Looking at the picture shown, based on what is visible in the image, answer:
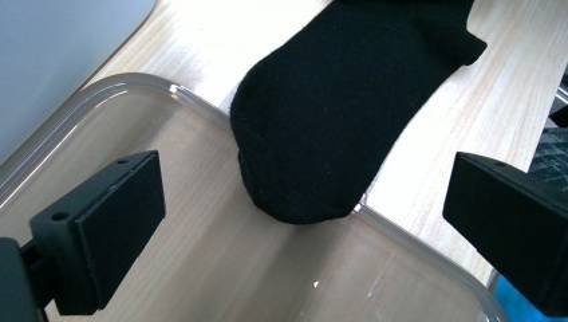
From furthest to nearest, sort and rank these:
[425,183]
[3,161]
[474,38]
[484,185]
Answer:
[474,38], [425,183], [3,161], [484,185]

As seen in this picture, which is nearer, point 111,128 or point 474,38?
point 111,128

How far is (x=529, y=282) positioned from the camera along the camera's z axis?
0.065 m

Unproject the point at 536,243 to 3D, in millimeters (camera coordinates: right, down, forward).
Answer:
(56, 18, 63)

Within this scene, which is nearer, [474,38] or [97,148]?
[97,148]

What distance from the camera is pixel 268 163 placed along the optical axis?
0.143 metres

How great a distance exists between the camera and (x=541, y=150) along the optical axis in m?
0.218

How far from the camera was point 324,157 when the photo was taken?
15.0cm

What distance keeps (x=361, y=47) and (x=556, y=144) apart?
186mm

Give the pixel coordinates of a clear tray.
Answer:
(390, 259)

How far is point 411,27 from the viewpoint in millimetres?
181

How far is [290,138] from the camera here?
0.490 feet

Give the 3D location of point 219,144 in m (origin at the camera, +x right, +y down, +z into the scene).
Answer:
(-0.032, -0.008, 0.143)

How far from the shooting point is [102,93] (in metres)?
0.138

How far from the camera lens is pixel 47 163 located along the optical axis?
0.128m

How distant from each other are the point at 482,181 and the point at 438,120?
0.340 feet

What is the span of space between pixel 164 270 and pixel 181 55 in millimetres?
106
